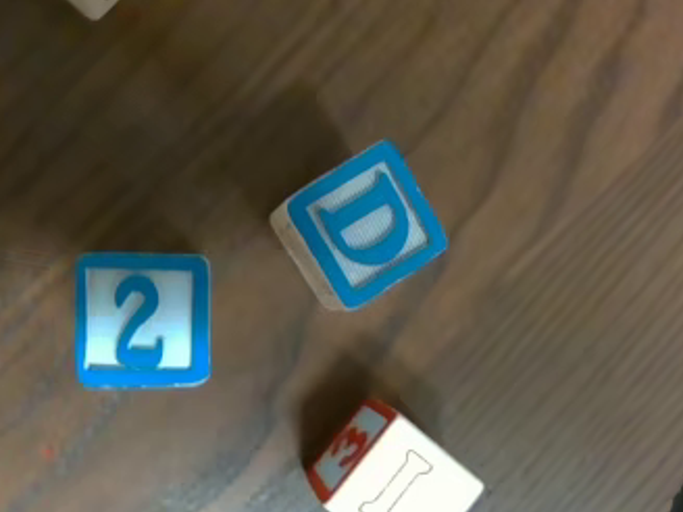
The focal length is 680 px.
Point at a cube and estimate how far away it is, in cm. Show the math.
Pixel: (355, 225)
Endpoints: (324, 175), (396, 282)
Apparent span = sqrt((396 - 324)**2 + (282 - 175)**2) = 129 px
Physical span ~ 3.1 cm
Depth = focal length * physical span / apparent span = 680 * 3.1 / 129 = 16.3 cm
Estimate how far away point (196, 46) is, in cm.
18.3
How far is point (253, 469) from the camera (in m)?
0.194
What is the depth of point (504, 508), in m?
0.208
